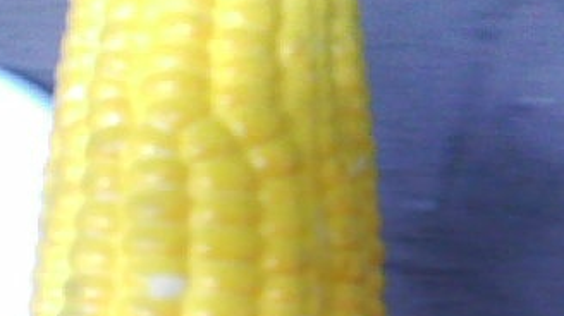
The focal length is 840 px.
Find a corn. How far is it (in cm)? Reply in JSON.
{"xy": [210, 311], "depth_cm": 8.7}
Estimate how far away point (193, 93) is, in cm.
9.4
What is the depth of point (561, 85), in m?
0.221
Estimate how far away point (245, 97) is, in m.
0.094
